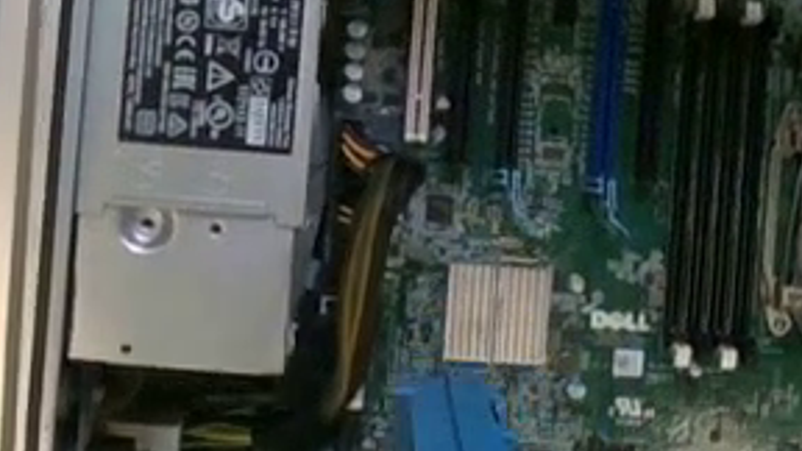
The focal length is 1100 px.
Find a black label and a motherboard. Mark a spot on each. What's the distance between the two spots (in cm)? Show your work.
Black label: pixel (213, 57), depth ≈ 31.8 cm
Motherboard: pixel (719, 115), depth ≈ 48.0 cm
Difference in the image plane ≈ 19.5 cm
Depth difference = 48.0 - 31.8 = 16.2 cm
Distance = √(difference in the image plane² + depth difference²) = √(19.5² + 16.2²) = 25.4 cm
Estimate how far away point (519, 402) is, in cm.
47.2
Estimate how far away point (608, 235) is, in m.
0.476
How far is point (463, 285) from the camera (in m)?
0.465
